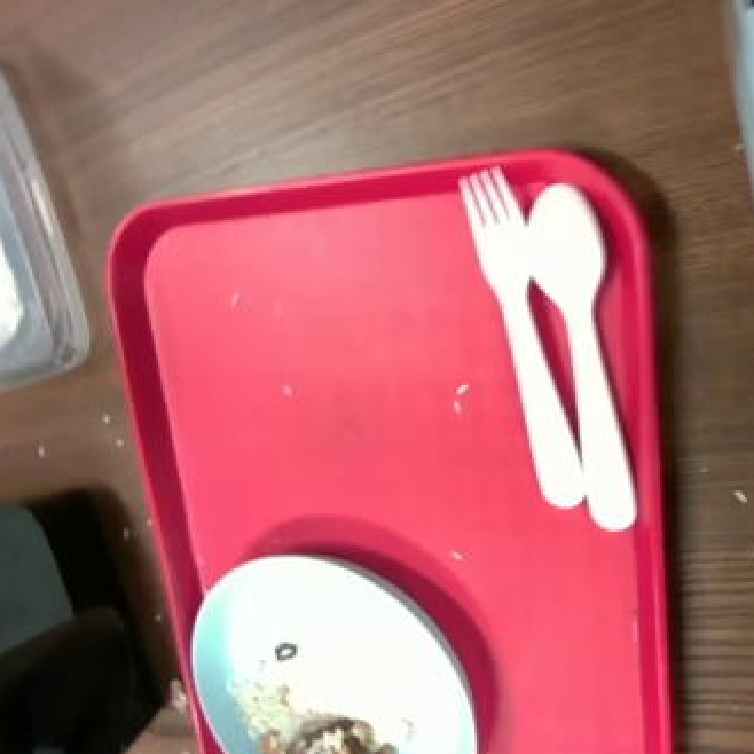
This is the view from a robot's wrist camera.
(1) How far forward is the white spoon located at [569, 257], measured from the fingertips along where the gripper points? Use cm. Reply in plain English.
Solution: 24.3 centimetres.
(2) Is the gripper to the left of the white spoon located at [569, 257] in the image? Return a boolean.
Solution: True
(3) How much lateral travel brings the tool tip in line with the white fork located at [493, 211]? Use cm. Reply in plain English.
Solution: 0.3 centimetres right to line up with the white fork located at [493, 211].
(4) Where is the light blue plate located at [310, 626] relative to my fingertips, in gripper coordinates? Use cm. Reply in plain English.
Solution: The TCP reaches the light blue plate located at [310, 626] after a tool-frame translation of 10.0 centimetres left, 23.5 centimetres down and 25.2 centimetres forward.
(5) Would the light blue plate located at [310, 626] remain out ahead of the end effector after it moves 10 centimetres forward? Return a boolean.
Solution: True
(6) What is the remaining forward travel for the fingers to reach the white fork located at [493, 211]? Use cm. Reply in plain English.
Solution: Close to 25.7 centimetres.
